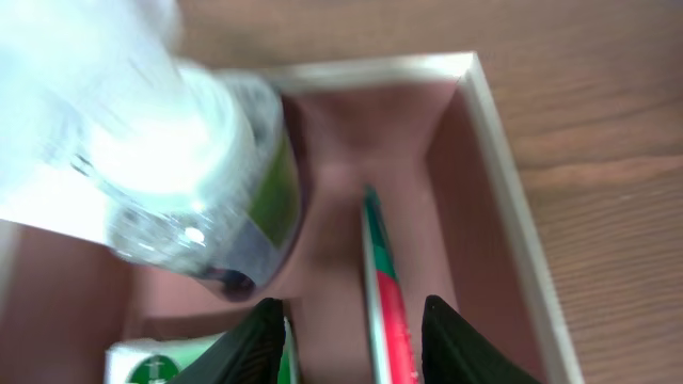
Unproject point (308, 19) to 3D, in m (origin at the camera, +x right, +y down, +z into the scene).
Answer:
(-0.028, -0.137, 0.274)

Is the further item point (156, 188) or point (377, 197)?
point (377, 197)

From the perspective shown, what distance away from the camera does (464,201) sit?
16.6cm

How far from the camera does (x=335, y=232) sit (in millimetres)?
208

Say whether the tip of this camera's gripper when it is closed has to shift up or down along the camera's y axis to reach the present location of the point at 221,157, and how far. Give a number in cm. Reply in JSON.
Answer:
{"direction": "up", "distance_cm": 4.3}

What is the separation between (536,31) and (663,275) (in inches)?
7.52

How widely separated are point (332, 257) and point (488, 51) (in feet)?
0.639

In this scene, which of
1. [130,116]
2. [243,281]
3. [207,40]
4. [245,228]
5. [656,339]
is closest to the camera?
[130,116]

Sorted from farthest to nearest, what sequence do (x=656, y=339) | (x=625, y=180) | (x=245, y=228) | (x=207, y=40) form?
(x=207, y=40)
(x=625, y=180)
(x=656, y=339)
(x=245, y=228)

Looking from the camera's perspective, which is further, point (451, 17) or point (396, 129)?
point (451, 17)

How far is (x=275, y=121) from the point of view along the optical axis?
12.5 cm

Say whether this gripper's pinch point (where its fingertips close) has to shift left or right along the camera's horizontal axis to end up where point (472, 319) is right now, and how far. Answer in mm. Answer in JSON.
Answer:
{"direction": "right", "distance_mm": 65}

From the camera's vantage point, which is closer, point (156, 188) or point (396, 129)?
point (156, 188)

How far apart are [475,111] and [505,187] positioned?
35 mm

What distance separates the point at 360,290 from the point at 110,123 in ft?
0.493

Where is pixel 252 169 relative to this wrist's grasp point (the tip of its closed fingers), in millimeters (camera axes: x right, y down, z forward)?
(-28, -41, 15)

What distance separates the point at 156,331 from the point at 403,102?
0.590ft

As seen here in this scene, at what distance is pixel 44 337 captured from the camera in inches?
5.36

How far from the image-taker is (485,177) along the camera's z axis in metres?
0.142

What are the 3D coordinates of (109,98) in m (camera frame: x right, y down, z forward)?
(-0.049, -0.020, 0.072)

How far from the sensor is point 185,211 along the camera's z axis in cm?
9.9

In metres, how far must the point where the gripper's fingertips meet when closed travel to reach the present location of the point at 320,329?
0.102

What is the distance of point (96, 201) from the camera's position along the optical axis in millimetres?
117

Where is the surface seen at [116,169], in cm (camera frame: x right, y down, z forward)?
(-5.9, -0.6, 9.0)

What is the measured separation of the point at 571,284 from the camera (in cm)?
19.9

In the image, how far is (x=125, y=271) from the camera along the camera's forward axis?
193 mm

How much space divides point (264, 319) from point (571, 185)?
8.68 inches
